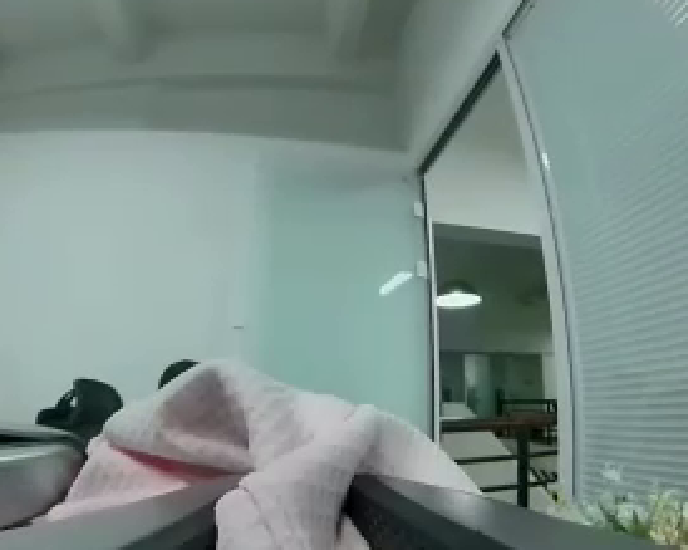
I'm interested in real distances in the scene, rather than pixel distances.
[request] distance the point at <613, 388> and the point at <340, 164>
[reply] 1.75 meters
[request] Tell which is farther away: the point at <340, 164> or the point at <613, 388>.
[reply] the point at <340, 164>
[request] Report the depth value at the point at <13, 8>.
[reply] 1.77 meters
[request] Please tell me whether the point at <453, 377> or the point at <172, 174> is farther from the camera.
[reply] the point at <453, 377>
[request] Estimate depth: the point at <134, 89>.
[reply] 2.15 meters
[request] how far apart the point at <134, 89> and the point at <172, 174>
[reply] 0.82 meters
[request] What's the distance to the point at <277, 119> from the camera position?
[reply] 2.25 meters
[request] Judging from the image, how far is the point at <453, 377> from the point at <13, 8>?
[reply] 4.10 meters
